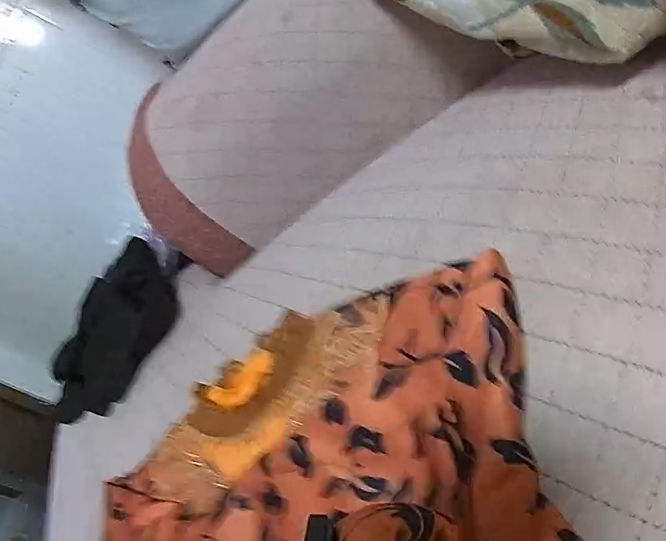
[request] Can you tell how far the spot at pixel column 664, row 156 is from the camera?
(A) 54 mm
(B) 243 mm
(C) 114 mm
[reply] B
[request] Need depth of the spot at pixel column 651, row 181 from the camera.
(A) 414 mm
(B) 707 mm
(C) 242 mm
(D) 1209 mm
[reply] C
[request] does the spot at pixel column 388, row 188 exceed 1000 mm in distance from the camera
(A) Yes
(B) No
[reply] B
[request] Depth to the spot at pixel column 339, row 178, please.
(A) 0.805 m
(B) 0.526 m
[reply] B
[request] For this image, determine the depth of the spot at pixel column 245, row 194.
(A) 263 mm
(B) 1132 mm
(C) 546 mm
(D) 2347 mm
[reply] C
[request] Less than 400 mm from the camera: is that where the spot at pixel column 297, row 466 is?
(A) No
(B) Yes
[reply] B
